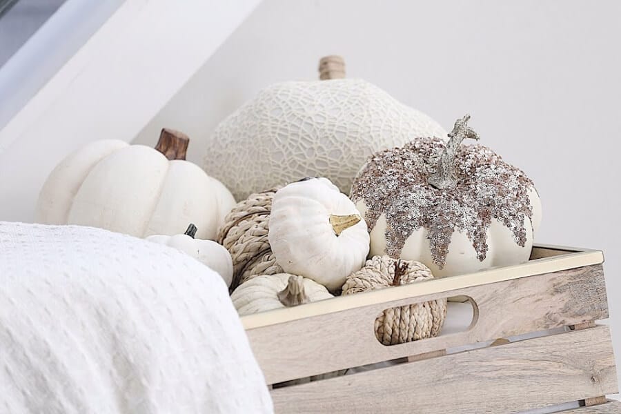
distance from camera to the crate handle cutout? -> 90.0 cm
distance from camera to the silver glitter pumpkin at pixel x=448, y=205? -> 97.9 cm
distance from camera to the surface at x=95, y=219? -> 106.8 cm
